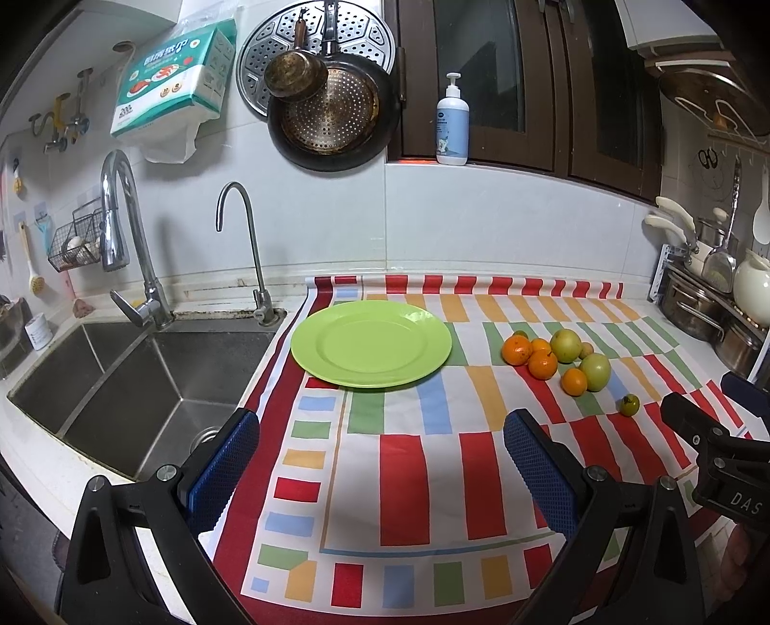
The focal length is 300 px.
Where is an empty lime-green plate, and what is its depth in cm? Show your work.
Location: (371, 349)
Edges: (290, 342), (452, 345)
Size in the image = √((452 - 290)² + (345 - 342)²) = 162 px
Real size ≈ 21.7 cm
Distance = focal length × real size / size in the image = 300 × 21.7 / 162 = 40.2 cm
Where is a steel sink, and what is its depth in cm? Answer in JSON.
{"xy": [140, 385], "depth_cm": 45.8}
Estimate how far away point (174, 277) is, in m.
0.574
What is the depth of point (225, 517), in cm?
19.2
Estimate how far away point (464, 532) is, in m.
0.189
